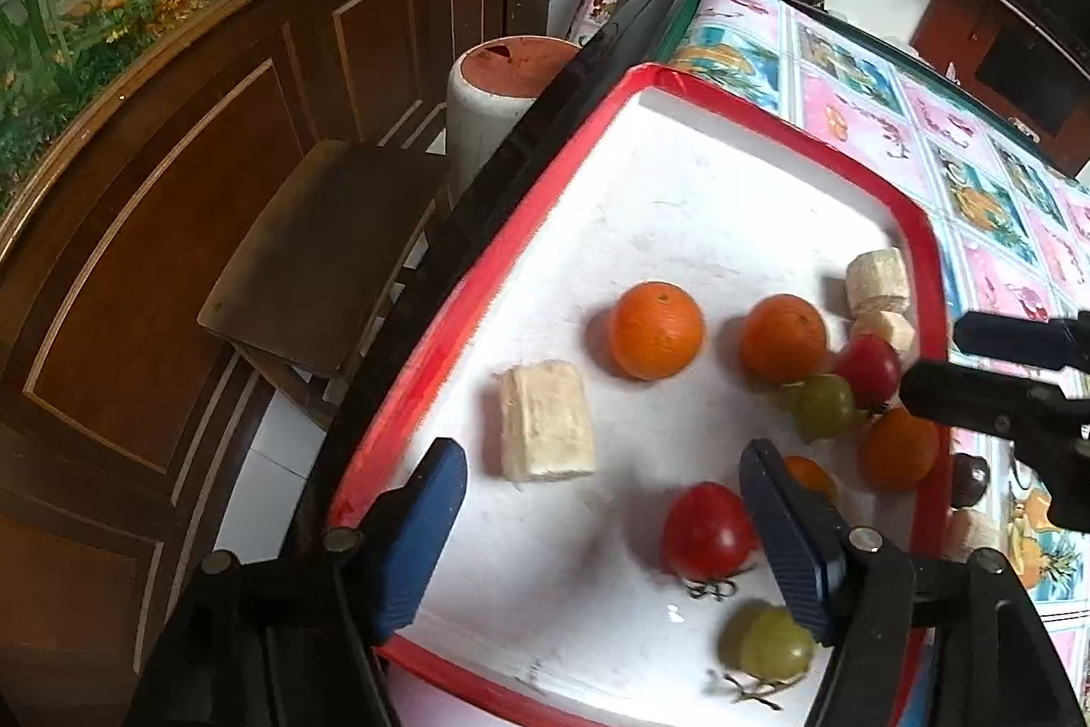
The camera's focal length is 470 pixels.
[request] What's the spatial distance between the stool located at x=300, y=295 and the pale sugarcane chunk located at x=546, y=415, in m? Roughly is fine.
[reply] 0.50m
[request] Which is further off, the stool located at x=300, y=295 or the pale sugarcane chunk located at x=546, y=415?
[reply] The stool
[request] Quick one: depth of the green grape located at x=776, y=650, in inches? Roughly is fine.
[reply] 4in
